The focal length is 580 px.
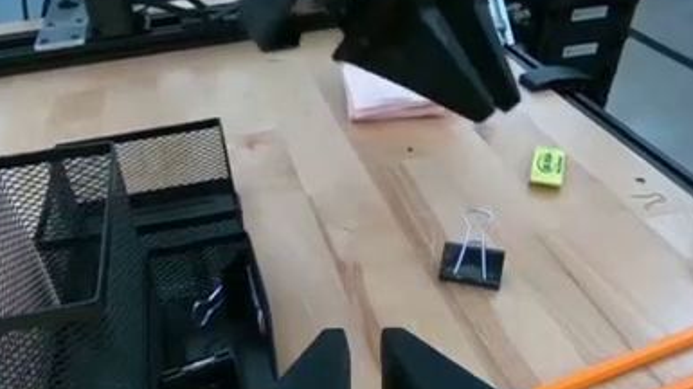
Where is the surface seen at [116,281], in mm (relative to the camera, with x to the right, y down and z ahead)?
(-84, 32, 205)

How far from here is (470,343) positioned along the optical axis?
0.29 metres

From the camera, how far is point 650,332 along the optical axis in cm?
29.2

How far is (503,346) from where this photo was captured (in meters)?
0.28

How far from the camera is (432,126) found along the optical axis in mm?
465

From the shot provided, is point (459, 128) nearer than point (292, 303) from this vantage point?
No

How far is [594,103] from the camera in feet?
1.61

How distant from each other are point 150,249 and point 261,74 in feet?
1.00

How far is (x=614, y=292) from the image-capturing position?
12.39 inches

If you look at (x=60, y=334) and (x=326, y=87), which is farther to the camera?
(x=326, y=87)

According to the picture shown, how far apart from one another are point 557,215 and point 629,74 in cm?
220.0

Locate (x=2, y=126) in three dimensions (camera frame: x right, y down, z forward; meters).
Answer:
(-0.295, -0.058, 0.484)

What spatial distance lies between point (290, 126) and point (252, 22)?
0.21m

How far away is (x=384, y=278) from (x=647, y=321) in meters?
0.13

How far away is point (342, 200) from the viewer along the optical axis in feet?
1.27

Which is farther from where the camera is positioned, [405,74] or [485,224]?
[485,224]

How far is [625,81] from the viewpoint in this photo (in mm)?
2256
